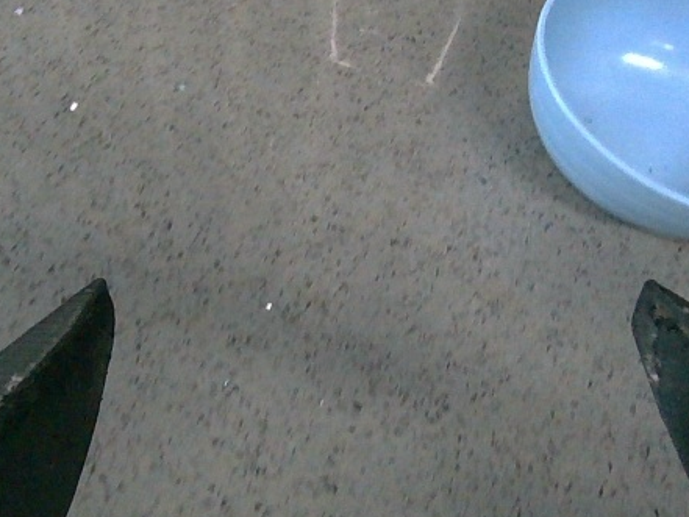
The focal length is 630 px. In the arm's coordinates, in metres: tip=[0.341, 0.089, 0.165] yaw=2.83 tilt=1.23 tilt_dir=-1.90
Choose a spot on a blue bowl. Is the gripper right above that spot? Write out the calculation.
Blue bowl: at (669, 77)
Where the gripper would land: (308, 494)
Error right in the image ≈ 0.172 m
Error up in the image ≈ 0.181 m
Image right, in the arm's axes = (cos(yaw), sin(yaw)) = (cos(2.83), sin(2.83)) = (-0.952, 0.307)
Image up, in the arm's axes = (-sin(yaw), cos(yaw)) = (-0.307, -0.952)
Move = error right × image right + error up × image up = 0.172 × (-0.952, 0.307) + 0.181 × (-0.307, -0.952) = (-0.219, -0.120) m
Target = tip + move = (0.341, 0.089) + (-0.219, -0.120) = (0.122, -0.031) m
Length of the move = √((-0.219)² + (-0.120)²) = 0.250 m
Lined up (within 0.02 m)? 0.250 ≥ 0.02, so no
